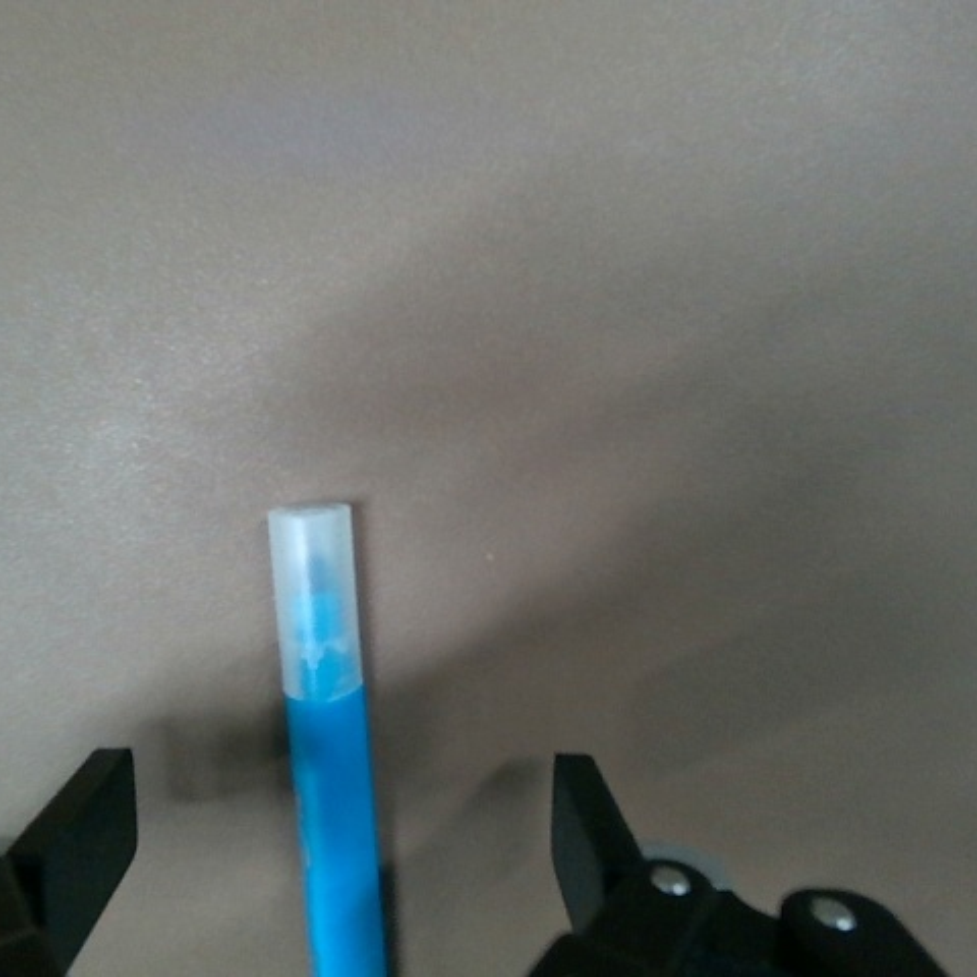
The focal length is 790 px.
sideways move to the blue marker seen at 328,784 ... Left by 0.4 cm
